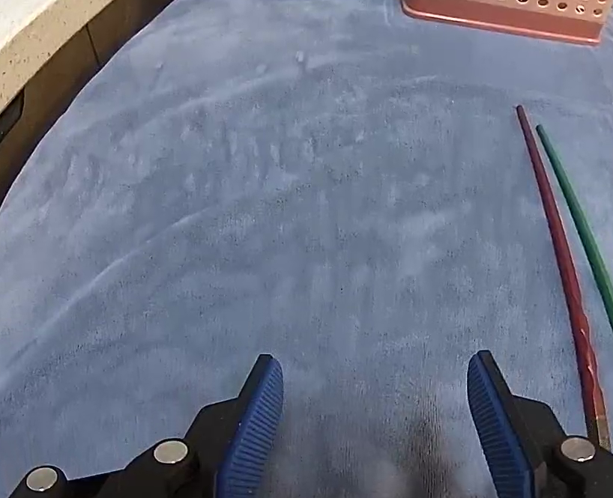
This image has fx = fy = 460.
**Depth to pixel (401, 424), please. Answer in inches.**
6.6 inches

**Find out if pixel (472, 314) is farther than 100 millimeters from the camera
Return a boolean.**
True

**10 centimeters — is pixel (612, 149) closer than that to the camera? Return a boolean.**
False

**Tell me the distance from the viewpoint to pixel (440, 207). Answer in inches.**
8.9 inches

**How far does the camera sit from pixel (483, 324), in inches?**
7.5 inches

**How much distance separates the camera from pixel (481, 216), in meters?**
0.223 meters

